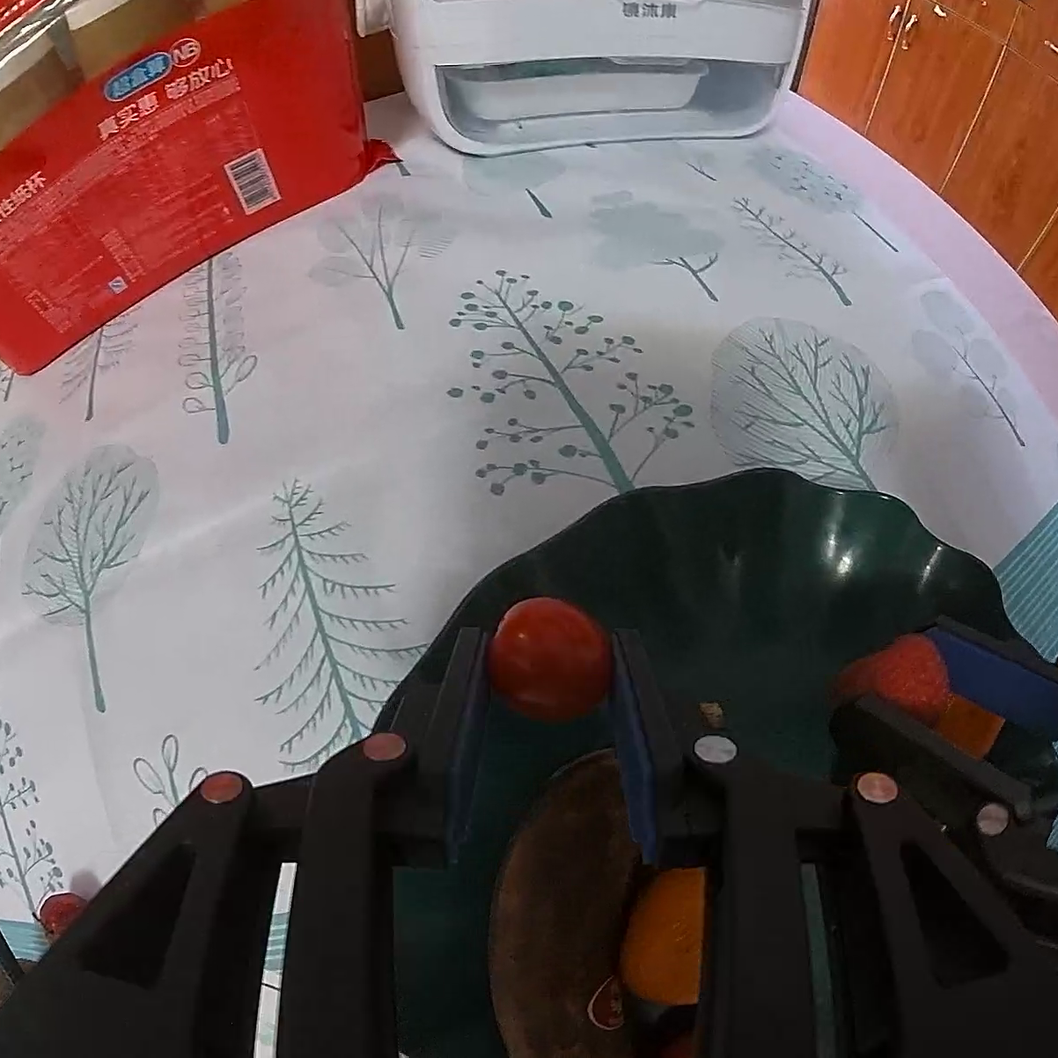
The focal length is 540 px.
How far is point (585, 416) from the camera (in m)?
0.20
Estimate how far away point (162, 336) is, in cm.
23.0
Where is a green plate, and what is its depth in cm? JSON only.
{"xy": [755, 583], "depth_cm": 15.8}
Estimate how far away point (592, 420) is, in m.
0.20
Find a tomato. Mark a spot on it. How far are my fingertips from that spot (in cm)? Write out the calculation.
Where the fingertips would meet: at (539, 651), depth ≈ 13.1 cm
Tomato: at (550, 658), depth ≈ 10.7 cm
Ahead = object depth - fingertip depth = 10.7 - 13.1 = -2.4 cm
Right of the fingertips ≈ 0.2 cm
Down from the fingertips ≈ -0.5 cm
Total distance = √(ahead² + right² + down²) = √((-2.4)² + 0.2² + (-0.5)²) = 2.5 cm
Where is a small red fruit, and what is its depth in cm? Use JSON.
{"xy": [907, 674], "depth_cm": 10.2}
